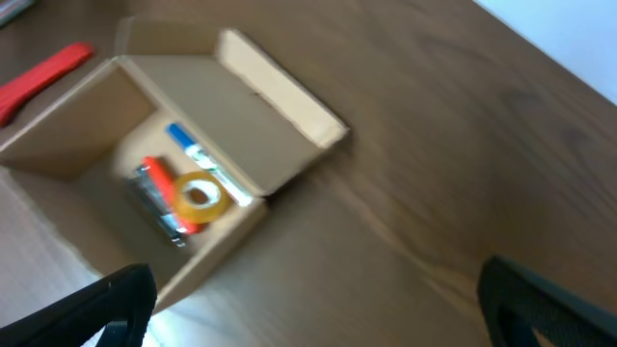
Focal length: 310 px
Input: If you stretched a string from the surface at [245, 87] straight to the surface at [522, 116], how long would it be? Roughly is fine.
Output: about 0.36 m
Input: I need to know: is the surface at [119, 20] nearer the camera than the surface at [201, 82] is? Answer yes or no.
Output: no
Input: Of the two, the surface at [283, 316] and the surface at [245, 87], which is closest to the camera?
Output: the surface at [283, 316]
